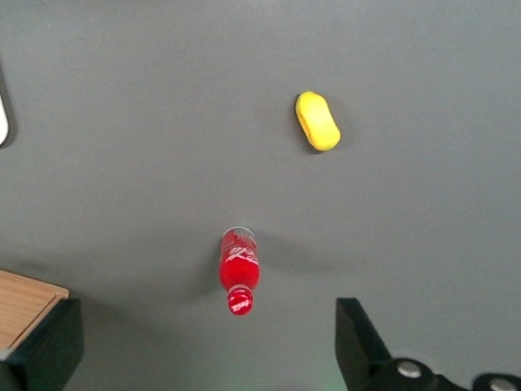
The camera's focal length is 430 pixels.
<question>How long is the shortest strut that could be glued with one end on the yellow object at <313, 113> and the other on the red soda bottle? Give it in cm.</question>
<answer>15.5 cm.</answer>
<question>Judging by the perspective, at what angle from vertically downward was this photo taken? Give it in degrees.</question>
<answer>16°.</answer>
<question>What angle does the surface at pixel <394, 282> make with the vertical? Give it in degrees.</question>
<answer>90°.</answer>
